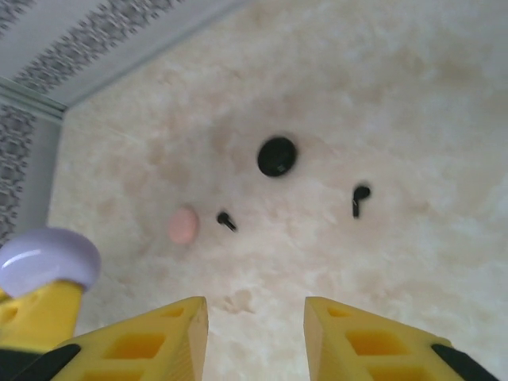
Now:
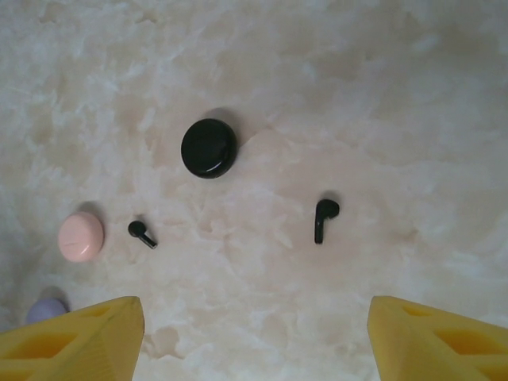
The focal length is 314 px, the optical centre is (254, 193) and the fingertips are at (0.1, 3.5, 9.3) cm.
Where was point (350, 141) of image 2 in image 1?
[377, 145]
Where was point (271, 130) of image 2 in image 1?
[321, 142]
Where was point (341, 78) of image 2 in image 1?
[370, 103]
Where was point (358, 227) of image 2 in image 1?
[385, 205]
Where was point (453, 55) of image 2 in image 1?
[449, 80]
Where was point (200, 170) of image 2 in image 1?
[270, 172]
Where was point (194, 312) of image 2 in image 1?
[263, 276]
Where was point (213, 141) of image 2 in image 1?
[279, 153]
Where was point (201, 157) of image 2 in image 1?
[271, 164]
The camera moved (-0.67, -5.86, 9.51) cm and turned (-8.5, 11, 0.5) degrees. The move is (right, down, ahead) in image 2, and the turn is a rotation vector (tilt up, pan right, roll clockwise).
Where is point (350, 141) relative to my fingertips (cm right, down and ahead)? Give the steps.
Same point in image 1: (377, 145)
Lens distortion: small
With the camera's turn undone = (377, 145) rotated by (8.5, -11, -0.5) degrees = (314, 99)
Disparity in y = 99 − 141 = -42 px
Pixels from centre = 99 − 193 = -94 px
Depth = (focal length × move down − pixels from centre × move ahead) ÷ disparity = (314 × (-5.86) − (-94) × 9.51) ÷ (-42) = (-1840.04 − (-893.94)) ÷ (-42) = -946.1 ÷ (-42) = 22.5 cm
Right of the camera = (x − centre x) × depth ÷ focal length = (350 − 254) × 22.5 ÷ 314 = 6.9 cm
Down from the camera = (y − centre y) × depth ÷ focal length = (141 − 193) × 22.5 ÷ 314 = -3.7 cm
From the fingertips = (right, down, depth) − fingertips = (6.9, -3.7, 22.5) − (0.1, 3.5, 9.3) = (6.8, -7.2, 13.2) cm
If I closed now, would that point be between the fingertips? no
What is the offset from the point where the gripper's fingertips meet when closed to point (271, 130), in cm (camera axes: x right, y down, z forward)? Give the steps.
Same point in image 1: (321, 142)
Lens distortion: small
With the camera's turn undone = (321, 142) rotated by (8.5, -11, -0.5) degrees = (260, 94)
Disparity in y = 94 − 130 = -36 px
Pixels from centre = 94 − 193 = -99 px
Depth = (focal length × move down − pixels from centre × move ahead) ÷ disparity = (314 × (-5.86) − (-99) × 9.51) ÷ (-36) = (-1840.04 − (-941.49)) ÷ (-36) = -898.55 ÷ (-36) = 25.0 cm
Right of the camera = (x − centre x) × depth ÷ focal length = (271 − 254) × 25.0 ÷ 314 = 1.4 cm
Down from the camera = (y − centre y) × depth ÷ focal length = (130 − 193) × 25.0 ÷ 314 = -5.0 cm
From the fingertips = (right, down, depth) − fingertips = (1.4, -5.0, 25.0) − (0.1, 3.5, 9.3) = (1.3, -8.5, 15.7) cm
If I closed now, would that point be between the fingertips? no
